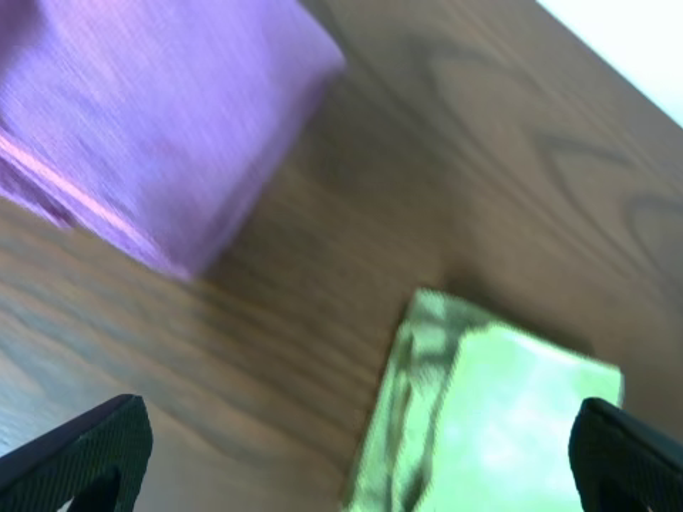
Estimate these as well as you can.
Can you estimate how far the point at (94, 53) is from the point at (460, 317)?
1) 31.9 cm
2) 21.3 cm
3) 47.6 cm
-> 2
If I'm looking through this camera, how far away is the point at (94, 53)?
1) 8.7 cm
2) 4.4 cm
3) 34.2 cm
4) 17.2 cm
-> 4
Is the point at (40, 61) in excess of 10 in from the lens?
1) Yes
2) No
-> 2
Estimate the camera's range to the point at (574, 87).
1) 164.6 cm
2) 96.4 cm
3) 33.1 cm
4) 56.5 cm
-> 3
